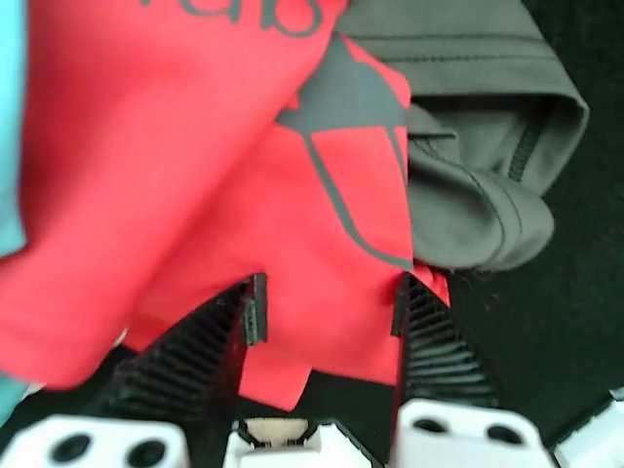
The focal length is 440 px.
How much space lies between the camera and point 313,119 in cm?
12.4

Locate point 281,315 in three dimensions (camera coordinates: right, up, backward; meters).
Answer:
(-0.007, -0.030, -0.151)

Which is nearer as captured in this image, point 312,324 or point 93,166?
point 93,166

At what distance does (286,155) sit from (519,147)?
0.311 feet

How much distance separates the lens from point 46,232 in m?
0.109

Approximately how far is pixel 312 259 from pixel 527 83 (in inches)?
3.65

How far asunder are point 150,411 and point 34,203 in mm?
61

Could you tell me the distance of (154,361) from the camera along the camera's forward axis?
9.4cm

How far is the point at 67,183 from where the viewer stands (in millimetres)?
110

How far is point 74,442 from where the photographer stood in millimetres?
73

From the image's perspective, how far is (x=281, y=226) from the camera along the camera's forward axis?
0.141m

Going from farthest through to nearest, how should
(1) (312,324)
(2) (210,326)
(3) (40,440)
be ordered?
(1) (312,324), (2) (210,326), (3) (40,440)

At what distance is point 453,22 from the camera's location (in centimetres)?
14.6

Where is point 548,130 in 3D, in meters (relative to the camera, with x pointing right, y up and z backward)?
(0.091, 0.036, -0.163)

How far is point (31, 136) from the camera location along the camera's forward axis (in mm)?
111

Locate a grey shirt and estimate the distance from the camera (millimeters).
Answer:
(478, 127), 166 millimeters

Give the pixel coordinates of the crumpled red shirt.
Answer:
[244, 195]

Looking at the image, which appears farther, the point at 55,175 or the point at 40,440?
the point at 55,175
